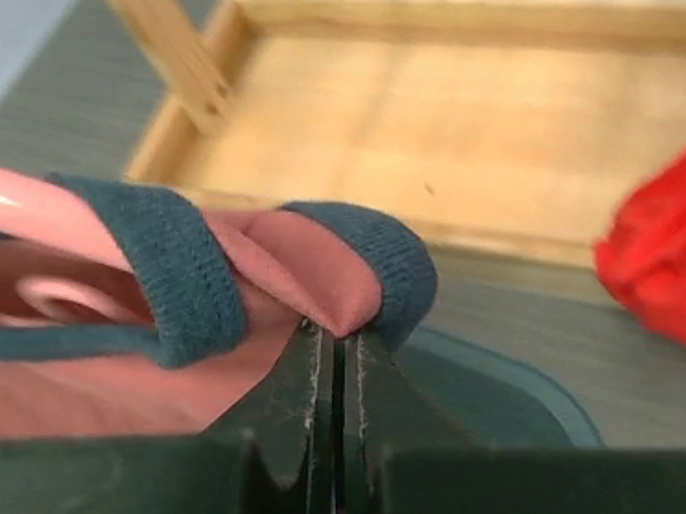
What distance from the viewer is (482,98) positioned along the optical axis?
0.59 meters

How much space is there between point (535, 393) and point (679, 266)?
0.350ft

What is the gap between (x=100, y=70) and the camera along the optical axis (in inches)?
29.99

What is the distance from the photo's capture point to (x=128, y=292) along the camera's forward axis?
6.31 inches

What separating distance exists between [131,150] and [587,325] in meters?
0.44

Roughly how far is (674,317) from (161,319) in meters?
0.35

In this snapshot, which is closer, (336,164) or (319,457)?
(319,457)

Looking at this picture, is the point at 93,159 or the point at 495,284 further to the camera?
the point at 93,159

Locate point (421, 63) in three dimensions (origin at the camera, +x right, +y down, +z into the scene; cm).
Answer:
(6.8, -16.8, 62.6)

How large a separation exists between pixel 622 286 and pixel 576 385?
78 mm

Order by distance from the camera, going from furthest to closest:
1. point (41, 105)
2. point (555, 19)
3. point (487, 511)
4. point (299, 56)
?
point (41, 105), point (299, 56), point (555, 19), point (487, 511)

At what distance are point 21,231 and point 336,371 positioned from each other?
2.36 inches

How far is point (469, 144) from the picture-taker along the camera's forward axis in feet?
1.87

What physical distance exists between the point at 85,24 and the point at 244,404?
0.81m

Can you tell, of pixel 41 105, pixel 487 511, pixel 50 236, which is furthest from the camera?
pixel 41 105

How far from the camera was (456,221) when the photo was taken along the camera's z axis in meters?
0.54

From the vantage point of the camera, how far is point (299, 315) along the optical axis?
0.14 m

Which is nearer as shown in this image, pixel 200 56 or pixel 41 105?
pixel 200 56

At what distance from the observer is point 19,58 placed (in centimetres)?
82.8

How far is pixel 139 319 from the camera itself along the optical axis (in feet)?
0.52

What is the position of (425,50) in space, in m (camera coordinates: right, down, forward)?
(0.072, -0.182, 0.633)

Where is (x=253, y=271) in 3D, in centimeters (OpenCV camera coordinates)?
(-1.6, 0.3, 13.3)

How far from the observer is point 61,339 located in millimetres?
159
